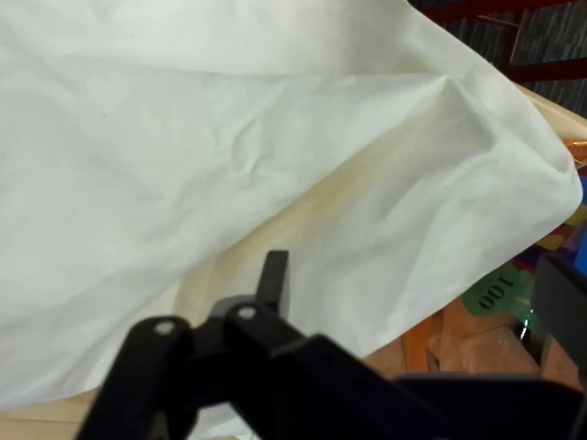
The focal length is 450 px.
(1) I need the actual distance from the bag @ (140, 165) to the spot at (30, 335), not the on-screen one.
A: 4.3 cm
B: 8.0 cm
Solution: B
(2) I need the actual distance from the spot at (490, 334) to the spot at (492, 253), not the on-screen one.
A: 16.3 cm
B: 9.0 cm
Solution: B
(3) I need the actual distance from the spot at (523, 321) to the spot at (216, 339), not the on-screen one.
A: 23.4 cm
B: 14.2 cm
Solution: A
